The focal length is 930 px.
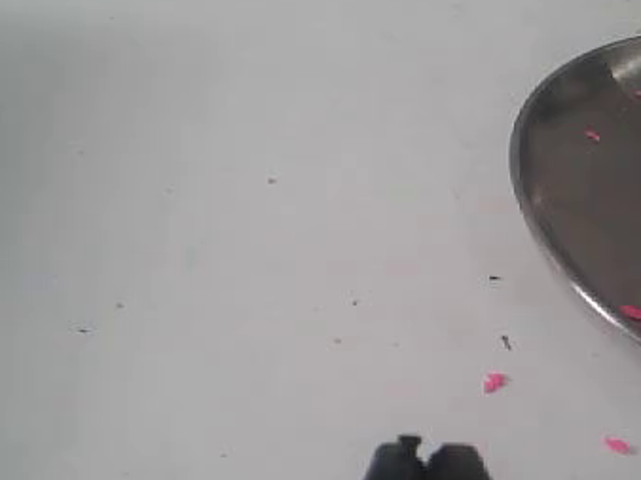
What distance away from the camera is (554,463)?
0.904 feet

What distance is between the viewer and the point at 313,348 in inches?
12.23

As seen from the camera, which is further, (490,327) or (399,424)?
(490,327)

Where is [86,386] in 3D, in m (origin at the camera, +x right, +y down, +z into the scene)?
(-0.072, 0.045, 0.297)

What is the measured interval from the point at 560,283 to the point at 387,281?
6.4cm

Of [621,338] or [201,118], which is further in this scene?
[201,118]

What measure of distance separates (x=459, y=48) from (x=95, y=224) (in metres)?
0.214

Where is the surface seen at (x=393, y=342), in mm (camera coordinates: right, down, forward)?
(25, 35, 314)

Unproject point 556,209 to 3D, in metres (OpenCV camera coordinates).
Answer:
(0.095, -0.012, 0.368)

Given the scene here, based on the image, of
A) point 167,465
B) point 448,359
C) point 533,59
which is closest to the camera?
point 167,465

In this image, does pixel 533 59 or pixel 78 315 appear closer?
pixel 78 315

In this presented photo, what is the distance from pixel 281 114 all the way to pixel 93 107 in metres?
0.080

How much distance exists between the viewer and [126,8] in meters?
0.493

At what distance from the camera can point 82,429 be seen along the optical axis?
0.284m

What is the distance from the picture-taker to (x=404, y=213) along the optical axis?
0.369 metres

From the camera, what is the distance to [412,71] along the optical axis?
456mm

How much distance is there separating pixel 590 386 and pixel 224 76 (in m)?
0.233

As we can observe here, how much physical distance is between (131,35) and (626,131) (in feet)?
0.796

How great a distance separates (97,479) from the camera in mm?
270

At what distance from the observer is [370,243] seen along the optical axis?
0.354 metres

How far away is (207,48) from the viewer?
1.526 ft

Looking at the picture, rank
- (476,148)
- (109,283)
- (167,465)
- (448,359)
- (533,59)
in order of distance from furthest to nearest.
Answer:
(533,59) > (476,148) > (109,283) > (448,359) > (167,465)

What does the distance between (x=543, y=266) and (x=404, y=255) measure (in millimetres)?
53
